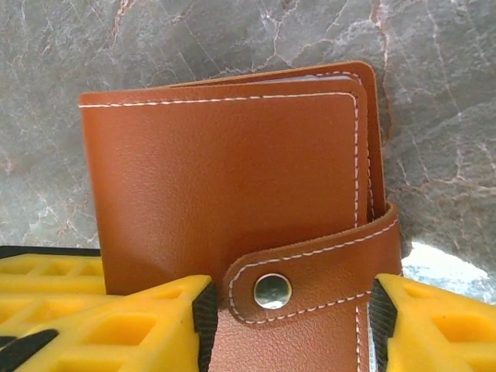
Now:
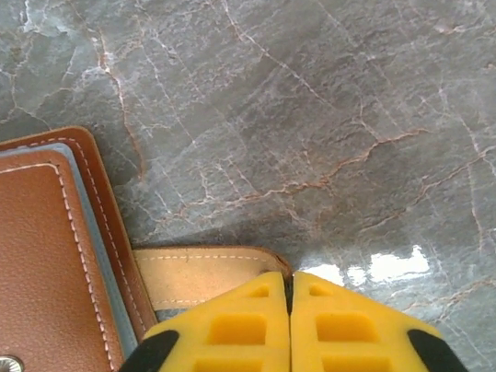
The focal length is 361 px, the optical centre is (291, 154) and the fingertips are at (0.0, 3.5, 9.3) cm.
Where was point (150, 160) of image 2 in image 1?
[401, 126]
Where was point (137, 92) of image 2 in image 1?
[406, 51]
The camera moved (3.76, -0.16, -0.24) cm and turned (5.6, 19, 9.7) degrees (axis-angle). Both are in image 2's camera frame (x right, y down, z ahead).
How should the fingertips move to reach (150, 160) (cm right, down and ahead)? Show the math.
Same point in image 1: (401, 126)
Lens distortion: small
Corrected for the turn = (401, 126) rotated by (-5.6, -19, -9.7) degrees = (275, 155)
Parallax in x = 275 − 150 = 125 px
Pixels from centre = 275 − 291 = -16 px
Depth = (focal length × move right − pixels from centre × move ahead) ÷ parallax = (361 × 3.76 − (-16) × (-0.24)) ÷ 125 = (1357.36 − 3.84) ÷ 125 = 1353.52 ÷ 125 = 10.8 cm
Right of the camera = (x − centre x) × depth ÷ focal length = (150 − 291) × 10.8 ÷ 361 = -4.2 cm
Down from the camera = (y − centre y) × depth ÷ focal length = (160 − 154) × 10.8 ÷ 361 = 0.2 cm
From the fingertips = (right, down, depth) − fingertips = (-4.2, 0.2, 10.8) − (0.0, 3.5, 9.3) = (-4.2, -3.3, 1.5) cm
Would closing now pinch that exact spot? no
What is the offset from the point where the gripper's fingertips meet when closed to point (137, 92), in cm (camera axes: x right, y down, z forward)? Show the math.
Same point in image 1: (406, 51)
Lens distortion: small
Corrected for the turn = (406, 51) rotated by (-5.6, -19, -9.7) degrees = (267, 85)
Parallax in x = 267 − 137 = 130 px
Pixels from centre = 267 − 291 = -24 px
Depth = (focal length × move right − pixels from centre × move ahead) ÷ parallax = (361 × 3.76 − (-24) × (-0.24)) ÷ 130 = (1357.36 − 5.76) ÷ 130 = 1351.6 ÷ 130 = 10.4 cm
Right of the camera = (x − centre x) × depth ÷ focal length = (137 − 291) × 10.4 ÷ 361 = -4.4 cm
Down from the camera = (y − centre y) × depth ÷ focal length = (92 − 154) × 10.4 ÷ 361 = -1.8 cm
From the fingertips = (right, down, depth) − fingertips = (-4.4, -1.8, 10.4) − (0.0, 3.5, 9.3) = (-4.4, -5.3, 1.1) cm
Would closing now pinch that exact spot? no
